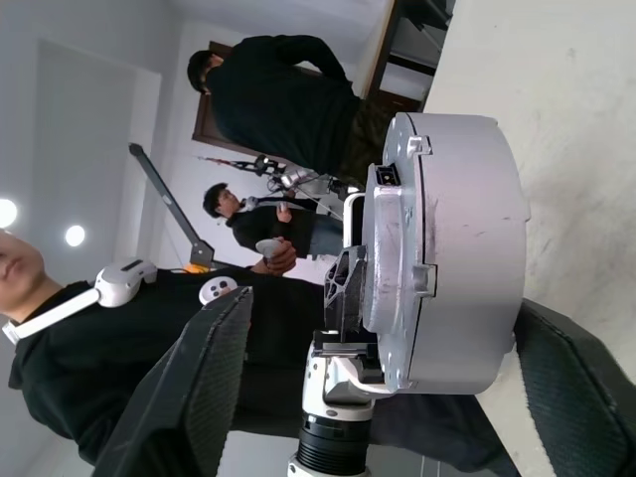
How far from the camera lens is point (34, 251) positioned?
79.0 centimetres

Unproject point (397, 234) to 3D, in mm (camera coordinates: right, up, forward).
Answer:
(21, 1, 98)

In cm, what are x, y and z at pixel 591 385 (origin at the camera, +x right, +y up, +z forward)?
(4.9, -2.6, 6.8)

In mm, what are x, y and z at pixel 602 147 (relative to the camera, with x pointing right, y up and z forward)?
(170, 52, 231)

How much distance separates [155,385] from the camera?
6.7 centimetres

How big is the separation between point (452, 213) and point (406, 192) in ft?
0.05

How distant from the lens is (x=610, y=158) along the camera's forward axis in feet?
0.73

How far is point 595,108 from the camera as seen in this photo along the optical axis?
0.800ft

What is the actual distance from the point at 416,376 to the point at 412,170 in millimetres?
50

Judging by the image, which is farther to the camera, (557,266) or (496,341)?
(557,266)

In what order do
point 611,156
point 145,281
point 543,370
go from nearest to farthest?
1. point 543,370
2. point 611,156
3. point 145,281

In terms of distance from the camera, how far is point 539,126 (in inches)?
11.67

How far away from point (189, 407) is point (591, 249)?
237 millimetres

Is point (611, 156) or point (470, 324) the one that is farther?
point (611, 156)

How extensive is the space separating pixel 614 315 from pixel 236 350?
201 millimetres

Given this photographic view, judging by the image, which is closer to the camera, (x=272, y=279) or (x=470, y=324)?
(x=470, y=324)

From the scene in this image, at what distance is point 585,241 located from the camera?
226 millimetres

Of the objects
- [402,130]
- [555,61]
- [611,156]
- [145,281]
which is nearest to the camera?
[402,130]

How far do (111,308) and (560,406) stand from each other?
2.553ft

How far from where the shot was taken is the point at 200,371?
0.07 m

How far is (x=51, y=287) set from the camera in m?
0.79

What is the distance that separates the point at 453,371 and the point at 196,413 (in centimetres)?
6.0

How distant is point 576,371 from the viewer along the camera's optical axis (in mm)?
72
